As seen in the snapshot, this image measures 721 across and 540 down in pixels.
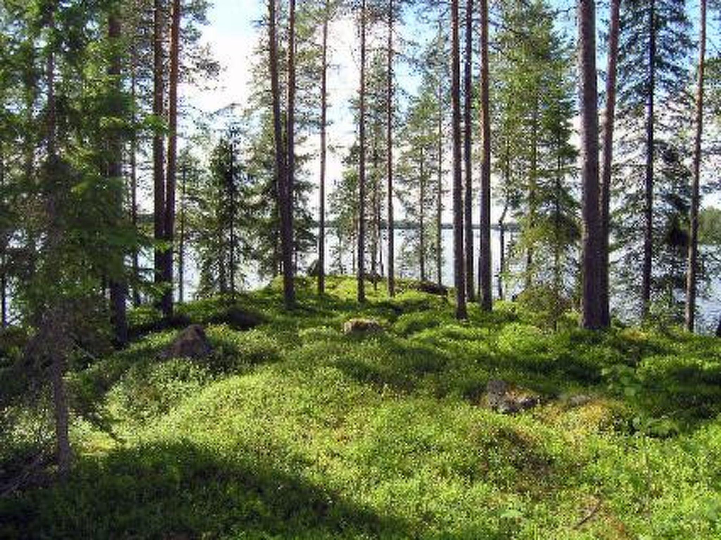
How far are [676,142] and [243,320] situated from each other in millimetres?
18903

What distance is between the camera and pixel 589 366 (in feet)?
44.6

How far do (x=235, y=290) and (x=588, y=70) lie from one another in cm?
2447

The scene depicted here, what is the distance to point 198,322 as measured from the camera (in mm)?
21641

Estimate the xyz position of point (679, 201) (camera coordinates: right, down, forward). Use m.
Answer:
(13.37, -2.88, 26.62)

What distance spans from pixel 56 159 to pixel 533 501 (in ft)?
27.7

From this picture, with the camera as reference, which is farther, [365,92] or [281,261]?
[281,261]

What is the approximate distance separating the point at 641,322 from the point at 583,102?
8.52m

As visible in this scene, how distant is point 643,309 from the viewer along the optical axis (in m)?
22.5

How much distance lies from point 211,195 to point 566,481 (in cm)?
3197

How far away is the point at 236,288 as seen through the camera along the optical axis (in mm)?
37719

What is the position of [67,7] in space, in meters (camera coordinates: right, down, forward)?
(-4.18, -3.75, 9.09)

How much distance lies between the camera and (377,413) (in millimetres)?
11609

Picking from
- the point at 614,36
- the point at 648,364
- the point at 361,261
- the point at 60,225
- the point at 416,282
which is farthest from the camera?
the point at 416,282

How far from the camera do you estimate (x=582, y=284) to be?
50.3ft

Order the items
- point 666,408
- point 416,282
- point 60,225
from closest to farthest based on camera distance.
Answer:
point 60,225 < point 666,408 < point 416,282

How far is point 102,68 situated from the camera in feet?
33.2

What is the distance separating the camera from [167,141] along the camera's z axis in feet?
77.2

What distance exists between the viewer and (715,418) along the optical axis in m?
10.5

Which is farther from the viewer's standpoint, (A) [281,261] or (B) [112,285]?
(A) [281,261]

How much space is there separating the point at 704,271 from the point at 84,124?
26.5 m

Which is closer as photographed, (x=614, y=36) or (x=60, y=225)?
(x=60, y=225)

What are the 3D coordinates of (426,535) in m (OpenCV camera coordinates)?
(0.81, 3.29, 7.88)
